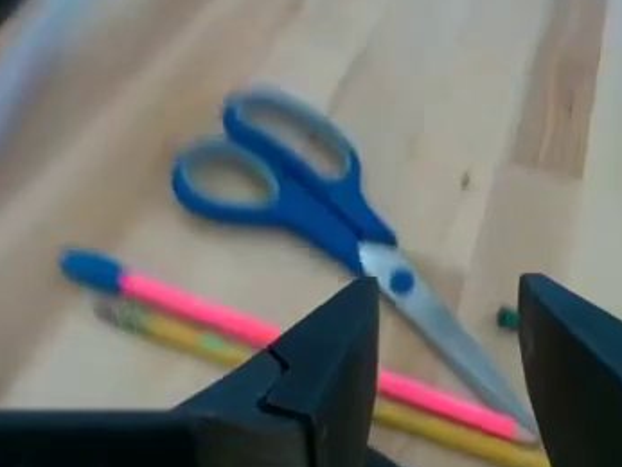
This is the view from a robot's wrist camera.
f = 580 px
Looking at this image, is the scissors located at (313,205) to the left of the gripper? Reply YES or NO.
Answer:
YES.
If the robot picked up the pink highlighter located at (90,268), which horizontal direction would it need to carry it to reach the scissors located at (313,205)?
Answer:
right
Would a person carrying the yellow pencil located at (121,313) over to the scissors located at (313,205) have to move it toward the right or the left side of the photo?
Answer:
right
With the scissors located at (313,205) as the fixed target, is the yellow pencil located at (121,313) moved down or up in the image?
Answer:
up
